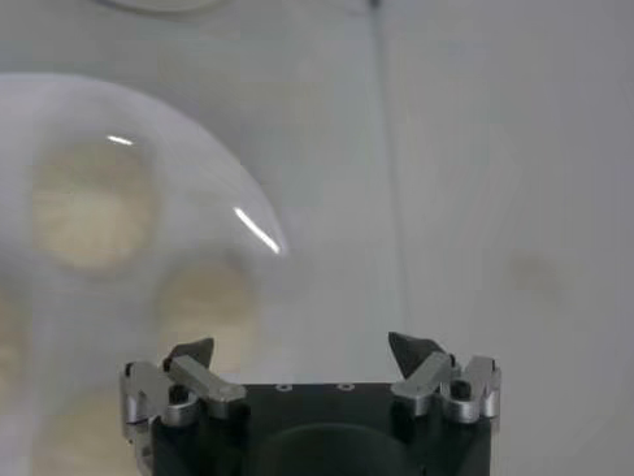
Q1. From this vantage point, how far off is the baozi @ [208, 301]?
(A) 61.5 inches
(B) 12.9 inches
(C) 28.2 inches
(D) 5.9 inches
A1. (B)

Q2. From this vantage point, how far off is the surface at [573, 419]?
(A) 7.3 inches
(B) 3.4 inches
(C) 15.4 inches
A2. (C)

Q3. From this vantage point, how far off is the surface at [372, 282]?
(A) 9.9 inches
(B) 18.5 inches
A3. (B)

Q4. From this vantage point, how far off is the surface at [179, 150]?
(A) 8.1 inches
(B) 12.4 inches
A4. (B)

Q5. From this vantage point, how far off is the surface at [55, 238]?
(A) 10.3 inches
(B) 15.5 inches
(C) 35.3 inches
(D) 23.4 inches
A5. (A)

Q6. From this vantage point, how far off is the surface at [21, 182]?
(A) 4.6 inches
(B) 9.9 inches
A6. (B)

